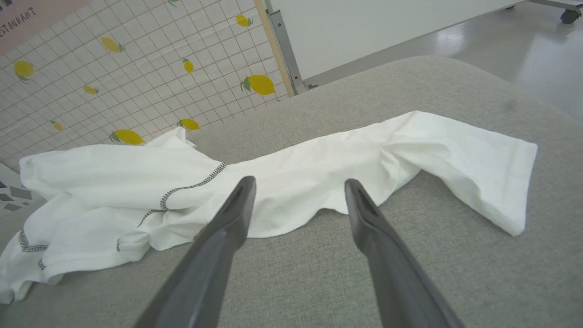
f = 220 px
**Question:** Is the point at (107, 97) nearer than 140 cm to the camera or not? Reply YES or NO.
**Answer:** YES.

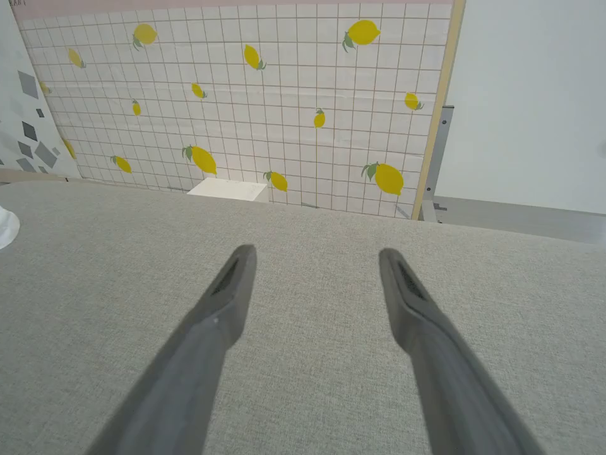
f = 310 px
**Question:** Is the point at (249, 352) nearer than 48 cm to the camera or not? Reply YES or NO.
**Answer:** YES.

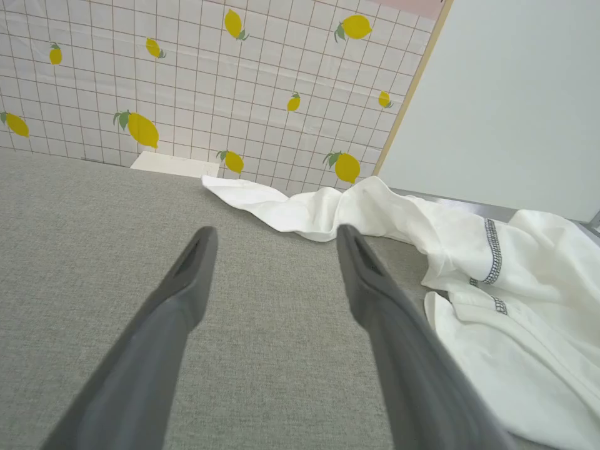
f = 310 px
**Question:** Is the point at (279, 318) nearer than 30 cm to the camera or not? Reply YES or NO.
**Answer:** YES.

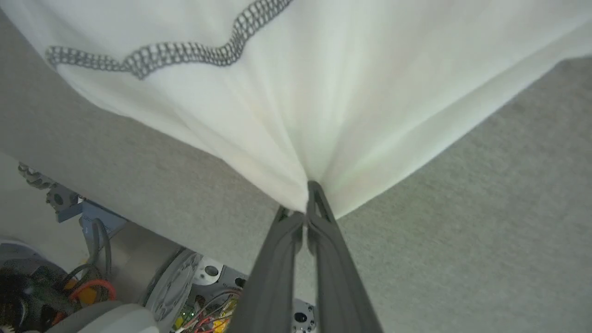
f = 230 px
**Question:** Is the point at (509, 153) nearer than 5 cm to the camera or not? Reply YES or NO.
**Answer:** NO.

